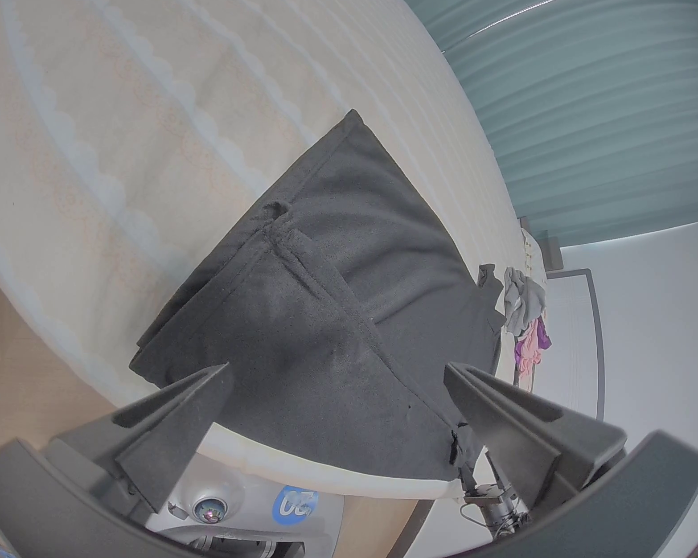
Question: What's the depth to the spot at pixel (243, 174)?
Options: 14.0 cm | 26.2 cm
Answer: 14.0 cm

Question: Does the spot at pixel (331, 237) lie farther from the camera than the spot at pixel (532, 119)?
Options: Yes | No
Answer: No

Question: Range to the spot at pixel (420, 127)?
Options: 34.9 cm | 75.2 cm | 7.5 cm | 16.2 cm
Answer: 34.9 cm

Question: Is the gap between the camera and the spot at pixel (300, 409) smaller than 20 cm?
Options: No | Yes
Answer: Yes

Question: The spot at pixel (143, 212) — depth?
Options: 2.1 cm | 20.7 cm | 9.7 cm | 4.5 cm
Answer: 9.7 cm

Question: Quick one: depth of the spot at pixel (337, 400)?
Options: 31.8 cm | 17.3 cm
Answer: 17.3 cm

Question: The spot at pixel (420, 127) to the spot at pixel (331, 237), how far?
Options: 32.1 cm | 17.0 cm
Answer: 32.1 cm

